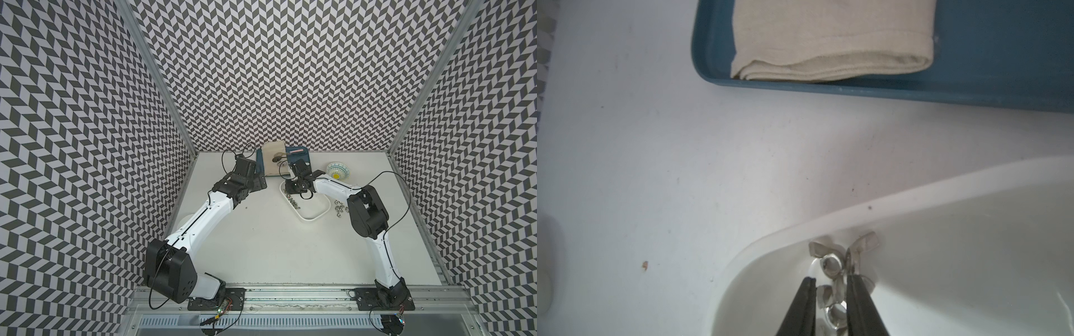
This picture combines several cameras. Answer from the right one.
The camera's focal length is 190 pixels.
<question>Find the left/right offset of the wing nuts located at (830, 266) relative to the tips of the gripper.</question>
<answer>Right by 0.7 cm.</answer>
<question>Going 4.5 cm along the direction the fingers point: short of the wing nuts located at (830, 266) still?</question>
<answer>No.</answer>
